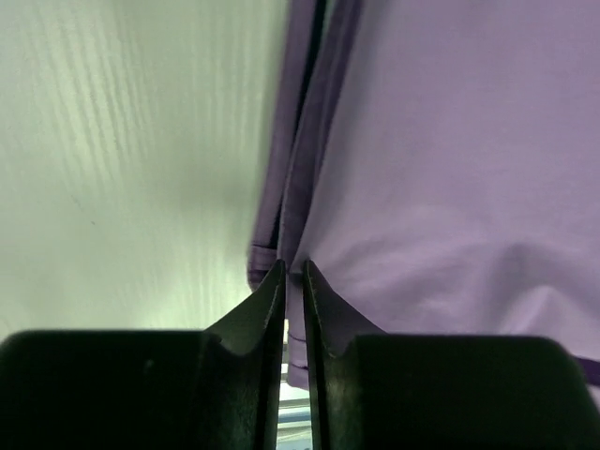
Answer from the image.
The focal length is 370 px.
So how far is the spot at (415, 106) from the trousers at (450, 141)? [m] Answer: 0.027 m
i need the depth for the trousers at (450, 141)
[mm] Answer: 173 mm
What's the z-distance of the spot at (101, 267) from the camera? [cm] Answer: 18.3 cm
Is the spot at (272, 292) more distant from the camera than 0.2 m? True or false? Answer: false
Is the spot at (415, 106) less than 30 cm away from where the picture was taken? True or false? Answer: true
